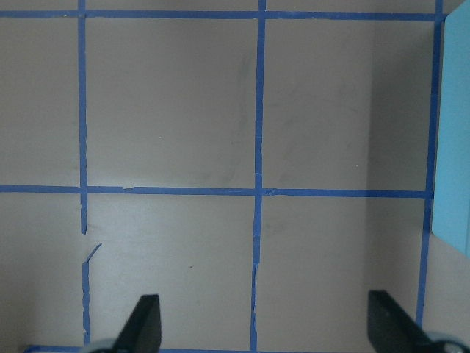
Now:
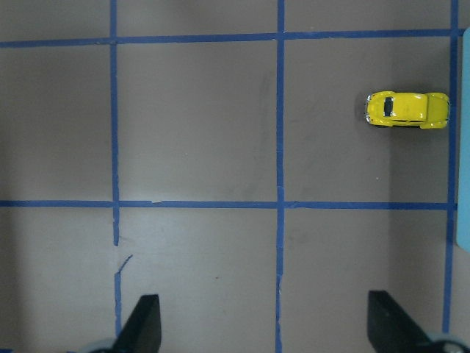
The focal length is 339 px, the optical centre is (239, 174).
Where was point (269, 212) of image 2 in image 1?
[247, 200]
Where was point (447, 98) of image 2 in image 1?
[429, 84]
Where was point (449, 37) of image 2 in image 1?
[433, 22]
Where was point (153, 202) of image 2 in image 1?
[124, 188]
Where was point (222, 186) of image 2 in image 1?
[197, 172]
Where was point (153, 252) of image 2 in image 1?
[124, 241]
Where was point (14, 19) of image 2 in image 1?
out of view
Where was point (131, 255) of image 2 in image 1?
[100, 244]
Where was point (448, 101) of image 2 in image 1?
[429, 87]
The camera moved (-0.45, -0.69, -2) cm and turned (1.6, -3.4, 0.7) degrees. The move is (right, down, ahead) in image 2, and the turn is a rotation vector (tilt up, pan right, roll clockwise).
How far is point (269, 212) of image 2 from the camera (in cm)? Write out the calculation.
Same point in image 1: (247, 200)
Lens distortion: small
With the camera's turn undone = (247, 200) rotated by (-1.6, 3.4, -0.7) degrees = (268, 209)
Disparity in y = 209 - 212 = -3 px, too small to triangulate
Estimated depth ≈ 50.1 cm
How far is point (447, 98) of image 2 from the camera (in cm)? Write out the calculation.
Same point in image 1: (429, 84)
Lens distortion: small
With the camera's turn undone = (429, 84) rotated by (-1.6, 3.4, -0.7) degrees = (454, 89)
Disparity in y = 89 - 98 = -9 px, too small to triangulate
Estimated depth ≈ 45.9 cm
